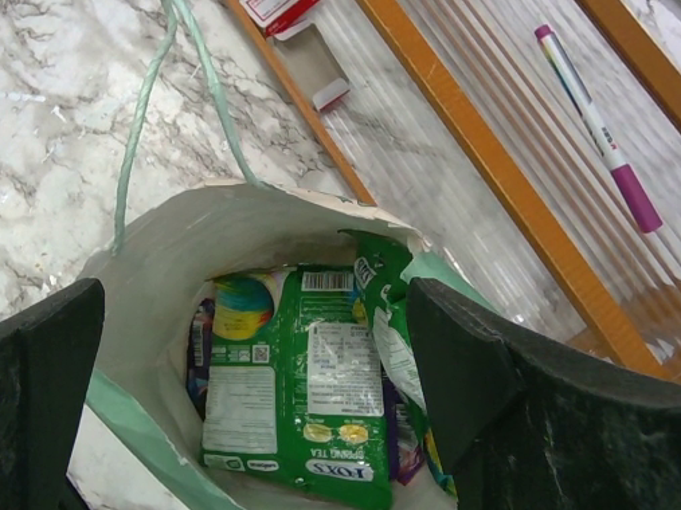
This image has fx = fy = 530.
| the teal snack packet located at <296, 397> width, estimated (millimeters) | 118 |
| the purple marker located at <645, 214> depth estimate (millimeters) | 308 |
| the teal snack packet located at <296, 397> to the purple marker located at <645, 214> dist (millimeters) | 241 |
